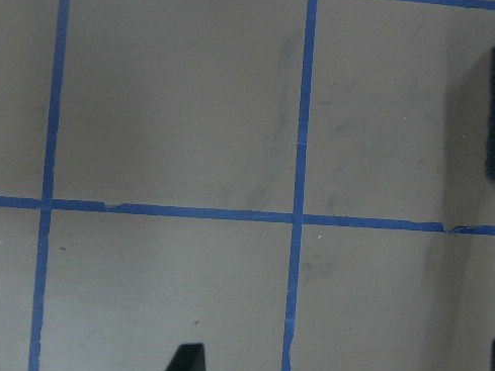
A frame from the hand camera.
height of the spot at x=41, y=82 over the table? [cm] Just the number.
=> 0
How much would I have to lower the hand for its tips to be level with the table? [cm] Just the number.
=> 32
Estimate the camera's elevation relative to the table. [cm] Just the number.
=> 48
